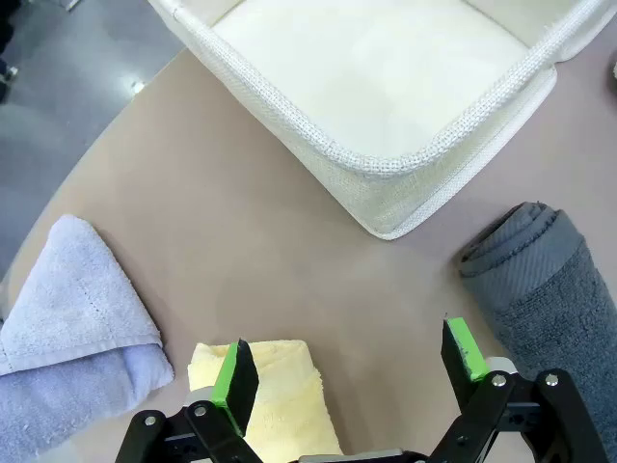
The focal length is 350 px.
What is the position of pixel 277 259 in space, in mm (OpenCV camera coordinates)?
(-22, 18, 259)

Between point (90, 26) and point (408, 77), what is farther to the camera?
point (90, 26)

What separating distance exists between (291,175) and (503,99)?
0.593ft

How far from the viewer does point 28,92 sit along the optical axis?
176.3 cm

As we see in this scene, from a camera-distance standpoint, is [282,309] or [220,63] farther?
[282,309]

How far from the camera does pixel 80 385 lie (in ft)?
0.602

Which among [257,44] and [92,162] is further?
[92,162]

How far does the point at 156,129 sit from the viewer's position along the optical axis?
0.990ft

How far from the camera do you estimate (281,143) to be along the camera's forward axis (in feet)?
0.882

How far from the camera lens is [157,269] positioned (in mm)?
283

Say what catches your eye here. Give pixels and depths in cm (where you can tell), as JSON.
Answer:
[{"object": "counter", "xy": [242, 222], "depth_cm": 26.9}, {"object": "yellow roll", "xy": [265, 395]}, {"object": "dark grey roll", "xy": [540, 280], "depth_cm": 15.3}]

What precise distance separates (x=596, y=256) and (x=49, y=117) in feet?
7.866

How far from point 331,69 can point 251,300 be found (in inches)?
7.64

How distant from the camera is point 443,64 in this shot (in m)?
0.242

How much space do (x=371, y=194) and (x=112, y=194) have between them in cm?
27.4

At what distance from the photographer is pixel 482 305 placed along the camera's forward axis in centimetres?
17.8

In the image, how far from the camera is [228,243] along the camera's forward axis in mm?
269

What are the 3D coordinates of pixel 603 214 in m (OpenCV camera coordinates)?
(0.231, -0.016, 0.201)
